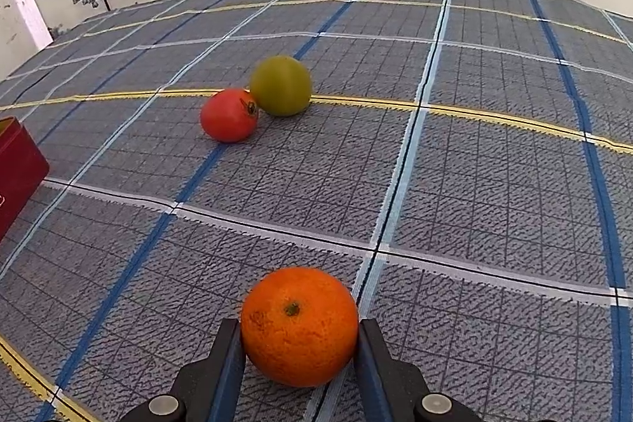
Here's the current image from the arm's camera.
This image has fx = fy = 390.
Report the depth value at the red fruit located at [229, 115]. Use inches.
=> About 8.1 inches from the camera.
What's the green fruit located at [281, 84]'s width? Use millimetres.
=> About 36 millimetres across.
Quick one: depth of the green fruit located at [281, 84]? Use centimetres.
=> That's 21.3 centimetres.
